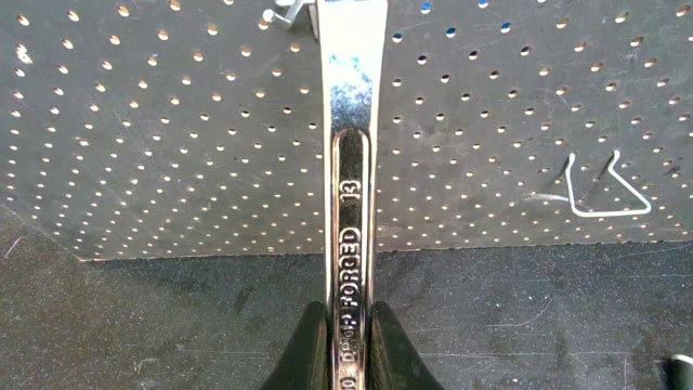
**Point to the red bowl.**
Not in this picture

**Where in the image do you see the pegboard, and how far from the camera (in cm)?**
(162, 129), 22.6 centimeters

